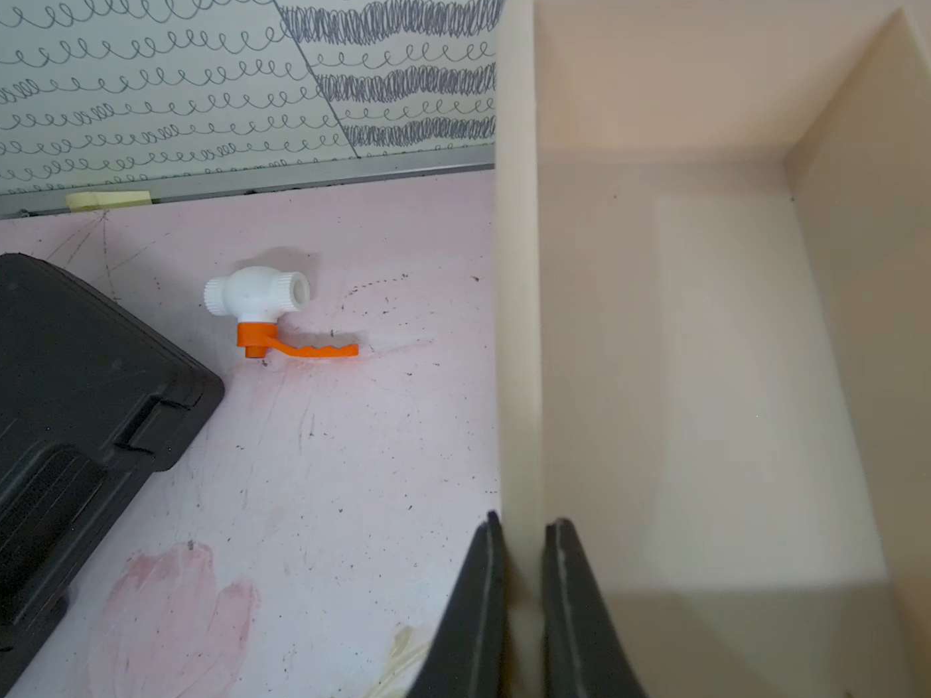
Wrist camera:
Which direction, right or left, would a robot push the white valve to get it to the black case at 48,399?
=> left
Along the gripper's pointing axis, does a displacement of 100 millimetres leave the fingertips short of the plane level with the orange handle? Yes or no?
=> yes
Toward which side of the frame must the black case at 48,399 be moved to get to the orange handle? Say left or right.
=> right
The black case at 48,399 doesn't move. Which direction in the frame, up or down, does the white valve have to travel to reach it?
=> down
